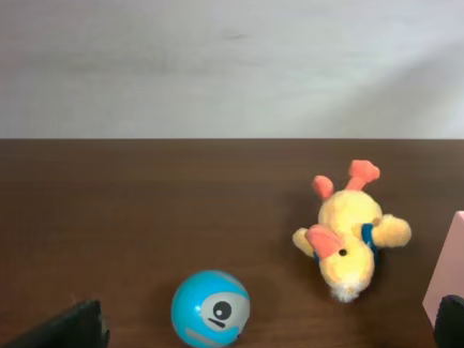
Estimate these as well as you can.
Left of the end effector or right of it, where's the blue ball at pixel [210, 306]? Left.
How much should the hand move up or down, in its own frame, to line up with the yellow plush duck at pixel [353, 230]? Down by 4.1 inches.
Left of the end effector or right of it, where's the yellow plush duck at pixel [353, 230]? Right.
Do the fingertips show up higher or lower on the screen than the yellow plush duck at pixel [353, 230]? Lower.
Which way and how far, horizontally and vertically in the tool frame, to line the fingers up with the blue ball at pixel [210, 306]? Left by 1.7 inches, then down by 4.1 inches.
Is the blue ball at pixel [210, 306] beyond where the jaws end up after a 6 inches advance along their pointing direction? No.
